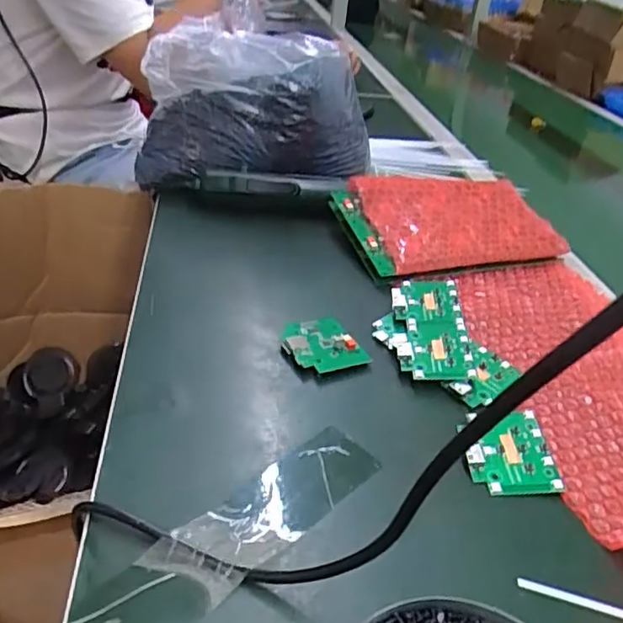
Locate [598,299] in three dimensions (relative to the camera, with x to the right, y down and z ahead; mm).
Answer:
(256, -11, 538)

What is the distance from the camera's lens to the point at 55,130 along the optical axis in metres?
1.091

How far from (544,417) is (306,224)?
31.1cm

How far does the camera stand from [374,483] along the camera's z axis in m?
0.348

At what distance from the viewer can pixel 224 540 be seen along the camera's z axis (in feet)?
1.000

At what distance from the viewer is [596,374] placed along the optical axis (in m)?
0.440

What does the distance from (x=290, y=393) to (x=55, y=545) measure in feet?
0.709

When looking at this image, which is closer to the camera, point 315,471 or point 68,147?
point 315,471

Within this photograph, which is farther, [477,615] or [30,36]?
[30,36]

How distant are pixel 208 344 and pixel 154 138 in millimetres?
329

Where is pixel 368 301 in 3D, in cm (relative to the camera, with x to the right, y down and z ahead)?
(4.8, -0.8, 50.5)

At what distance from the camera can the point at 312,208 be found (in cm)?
62.8

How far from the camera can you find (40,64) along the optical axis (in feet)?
3.427

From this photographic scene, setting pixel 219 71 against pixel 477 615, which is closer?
pixel 477 615

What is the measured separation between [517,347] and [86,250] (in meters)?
0.711

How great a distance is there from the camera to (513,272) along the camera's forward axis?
56.9cm

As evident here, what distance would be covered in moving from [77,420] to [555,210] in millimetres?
1142

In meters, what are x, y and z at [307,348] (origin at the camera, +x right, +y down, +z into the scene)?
(-0.003, 0.027, 0.436)

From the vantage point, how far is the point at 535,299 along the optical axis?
0.530m

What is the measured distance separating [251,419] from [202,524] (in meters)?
0.081

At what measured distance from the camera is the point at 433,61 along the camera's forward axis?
6.883 ft

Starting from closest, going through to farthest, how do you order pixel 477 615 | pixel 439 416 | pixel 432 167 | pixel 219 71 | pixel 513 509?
pixel 477 615, pixel 513 509, pixel 439 416, pixel 219 71, pixel 432 167

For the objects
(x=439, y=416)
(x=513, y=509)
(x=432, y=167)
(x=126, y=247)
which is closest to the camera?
(x=513, y=509)
